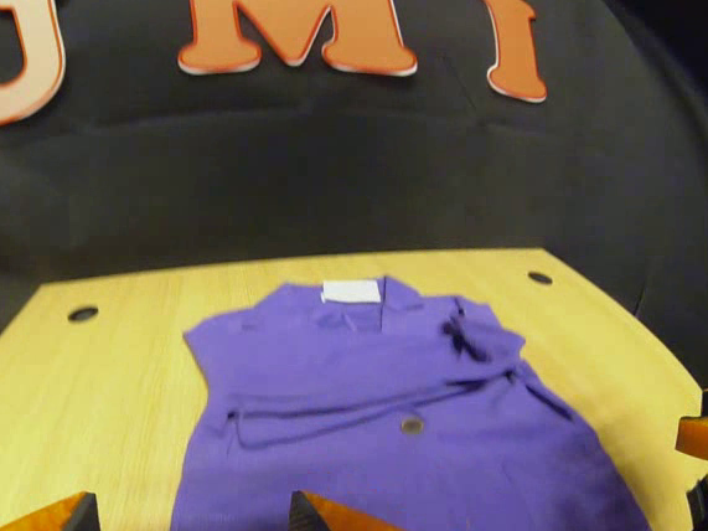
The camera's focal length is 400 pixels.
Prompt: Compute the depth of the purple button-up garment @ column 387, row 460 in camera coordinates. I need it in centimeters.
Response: Approximately 32.4 cm.

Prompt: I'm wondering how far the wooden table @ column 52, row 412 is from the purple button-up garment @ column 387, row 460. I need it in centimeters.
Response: Approximately 37.4 cm.

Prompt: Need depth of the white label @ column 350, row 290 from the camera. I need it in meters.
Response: Approximately 0.665 m.

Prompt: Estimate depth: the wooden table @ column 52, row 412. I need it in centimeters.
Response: Approximately 32.0 cm.

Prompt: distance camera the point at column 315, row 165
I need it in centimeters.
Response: Approximately 69.3 cm.

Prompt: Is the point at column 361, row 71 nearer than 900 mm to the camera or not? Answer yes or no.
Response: Yes.

